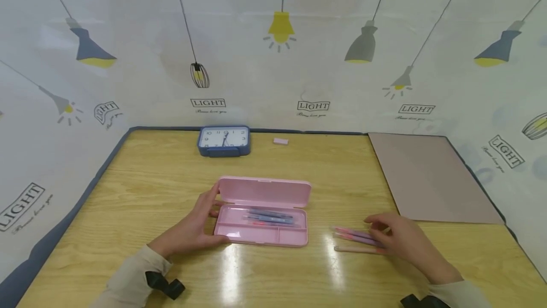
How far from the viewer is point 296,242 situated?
459 mm

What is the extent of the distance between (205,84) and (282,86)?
0.642 ft

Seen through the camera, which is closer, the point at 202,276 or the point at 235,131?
the point at 202,276

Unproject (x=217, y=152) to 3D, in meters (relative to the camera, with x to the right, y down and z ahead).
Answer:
(-0.154, -0.005, 0.597)

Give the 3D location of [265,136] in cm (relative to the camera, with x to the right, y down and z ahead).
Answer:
(-2.3, -6.3, 67.1)

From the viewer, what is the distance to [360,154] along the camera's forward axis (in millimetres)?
624

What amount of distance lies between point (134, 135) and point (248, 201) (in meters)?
0.443

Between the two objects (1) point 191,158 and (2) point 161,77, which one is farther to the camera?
(1) point 191,158

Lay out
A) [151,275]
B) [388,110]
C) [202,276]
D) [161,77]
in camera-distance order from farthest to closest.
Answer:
[388,110] > [161,77] > [202,276] > [151,275]

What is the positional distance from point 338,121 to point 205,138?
0.398 metres

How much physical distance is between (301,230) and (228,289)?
7.56 inches

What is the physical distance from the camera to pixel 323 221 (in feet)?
1.610

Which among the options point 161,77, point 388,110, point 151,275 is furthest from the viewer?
point 388,110

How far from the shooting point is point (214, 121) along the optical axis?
0.645m

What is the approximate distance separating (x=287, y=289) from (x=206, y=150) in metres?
0.410

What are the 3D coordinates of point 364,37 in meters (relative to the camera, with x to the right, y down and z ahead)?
(0.195, -0.278, 0.458)

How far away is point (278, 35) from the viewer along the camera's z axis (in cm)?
44.8

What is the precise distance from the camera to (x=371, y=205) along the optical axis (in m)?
0.524

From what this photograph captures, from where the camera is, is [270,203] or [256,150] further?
[256,150]

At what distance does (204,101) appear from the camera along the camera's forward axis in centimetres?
58.8

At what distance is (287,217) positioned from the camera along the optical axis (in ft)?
1.615

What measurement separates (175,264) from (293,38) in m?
0.568

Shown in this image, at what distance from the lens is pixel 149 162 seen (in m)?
0.602
